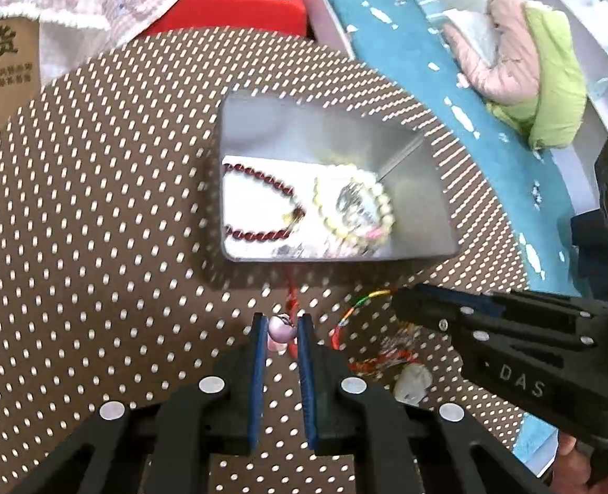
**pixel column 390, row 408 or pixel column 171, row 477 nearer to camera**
Pixel column 171, row 477.

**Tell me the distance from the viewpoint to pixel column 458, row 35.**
98.1 cm.

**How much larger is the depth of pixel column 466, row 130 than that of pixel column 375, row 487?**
76.9 cm.

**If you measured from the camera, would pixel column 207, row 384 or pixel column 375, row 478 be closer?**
Pixel column 375, row 478.

